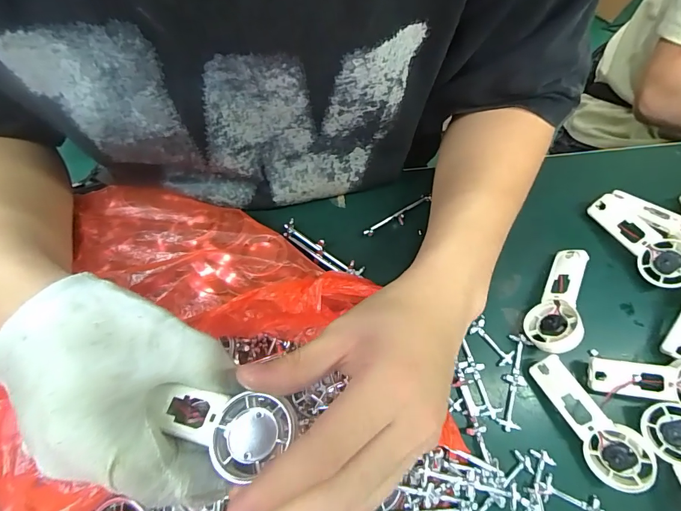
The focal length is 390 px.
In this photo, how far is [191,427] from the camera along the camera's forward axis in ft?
0.628

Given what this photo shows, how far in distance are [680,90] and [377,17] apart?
0.388 metres

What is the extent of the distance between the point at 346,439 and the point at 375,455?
18 mm

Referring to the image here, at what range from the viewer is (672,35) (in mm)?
399

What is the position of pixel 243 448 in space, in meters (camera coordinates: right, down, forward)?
(-0.045, 0.088, 0.182)

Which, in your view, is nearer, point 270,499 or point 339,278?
point 270,499

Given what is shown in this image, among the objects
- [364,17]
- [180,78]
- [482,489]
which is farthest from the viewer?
[482,489]

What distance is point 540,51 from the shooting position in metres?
0.253

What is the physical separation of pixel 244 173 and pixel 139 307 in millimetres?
145

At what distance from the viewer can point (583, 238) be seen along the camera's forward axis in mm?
350

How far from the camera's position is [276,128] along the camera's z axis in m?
0.286

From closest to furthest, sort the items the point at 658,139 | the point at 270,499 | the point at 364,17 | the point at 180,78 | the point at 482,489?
the point at 270,499, the point at 364,17, the point at 180,78, the point at 482,489, the point at 658,139

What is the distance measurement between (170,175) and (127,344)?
7.31 inches

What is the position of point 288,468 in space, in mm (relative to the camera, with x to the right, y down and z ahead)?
(-20, 82, 154)

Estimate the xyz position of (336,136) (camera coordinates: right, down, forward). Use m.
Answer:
(-0.003, -0.095, 0.299)

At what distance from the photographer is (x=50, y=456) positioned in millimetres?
159

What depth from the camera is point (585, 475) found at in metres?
0.287

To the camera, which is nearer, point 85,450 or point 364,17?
point 85,450

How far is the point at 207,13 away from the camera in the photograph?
0.195 m

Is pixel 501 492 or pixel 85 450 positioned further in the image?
pixel 501 492

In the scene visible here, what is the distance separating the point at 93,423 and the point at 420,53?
0.270 m

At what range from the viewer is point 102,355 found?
6.76 inches

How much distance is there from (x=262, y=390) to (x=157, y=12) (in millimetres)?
196
